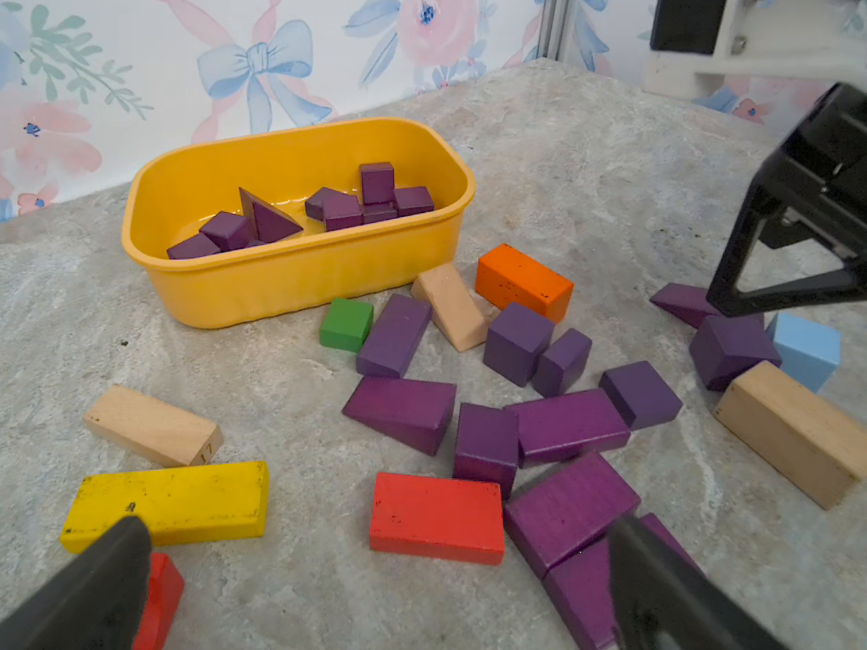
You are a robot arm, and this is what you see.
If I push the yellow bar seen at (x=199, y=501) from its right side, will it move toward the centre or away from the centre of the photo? Away from the centre.
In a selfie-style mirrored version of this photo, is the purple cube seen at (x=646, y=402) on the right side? No.
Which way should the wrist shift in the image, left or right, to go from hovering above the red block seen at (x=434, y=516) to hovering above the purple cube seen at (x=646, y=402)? Right.
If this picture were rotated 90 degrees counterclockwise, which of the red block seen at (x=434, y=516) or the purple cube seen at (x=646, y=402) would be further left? The purple cube.
